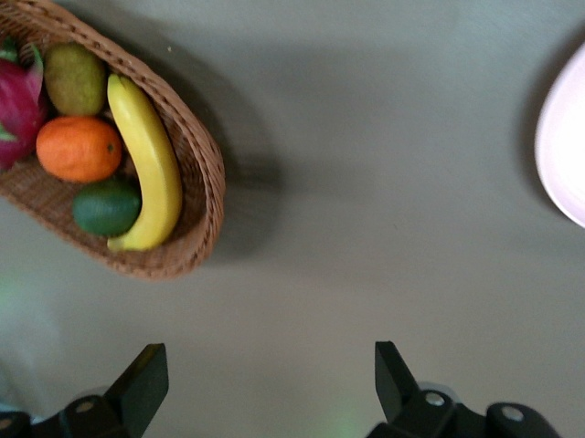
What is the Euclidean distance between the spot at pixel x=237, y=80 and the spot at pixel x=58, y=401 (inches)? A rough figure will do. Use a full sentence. The vector from the spot at pixel x=237, y=80 to the spot at pixel x=58, y=401 has a length of 31 inches.
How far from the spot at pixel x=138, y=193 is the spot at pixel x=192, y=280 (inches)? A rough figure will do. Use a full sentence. Taking depth into account, the spot at pixel x=192, y=280 and the spot at pixel x=138, y=193 are 6 inches apart.
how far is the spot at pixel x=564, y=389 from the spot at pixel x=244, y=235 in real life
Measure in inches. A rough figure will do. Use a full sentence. The real-world distance between the spot at pixel x=244, y=235 and the spot at pixel x=564, y=389 is approximately 16 inches.
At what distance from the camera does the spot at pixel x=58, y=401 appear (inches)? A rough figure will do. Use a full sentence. The range from the camera to the spot at pixel x=58, y=401 is 29 inches.
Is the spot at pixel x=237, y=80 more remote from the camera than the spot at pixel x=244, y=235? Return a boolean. False
